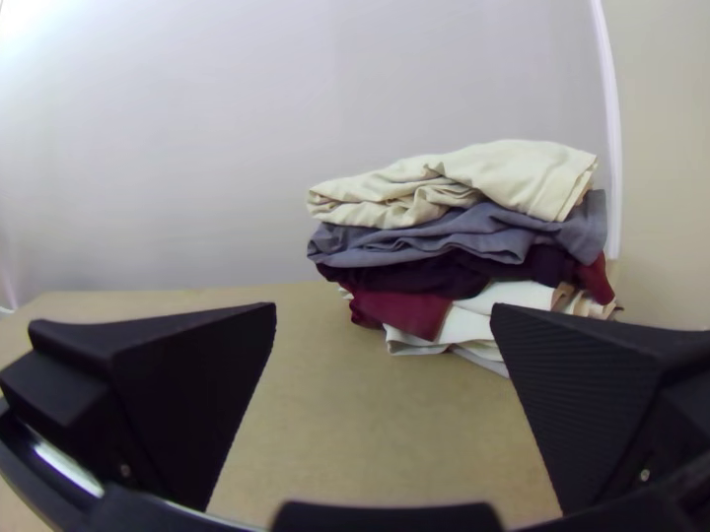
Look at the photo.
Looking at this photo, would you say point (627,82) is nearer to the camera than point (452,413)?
no

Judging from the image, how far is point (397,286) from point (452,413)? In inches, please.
5 in

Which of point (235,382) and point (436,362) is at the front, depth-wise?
point (235,382)

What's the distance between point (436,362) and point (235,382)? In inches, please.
11 in

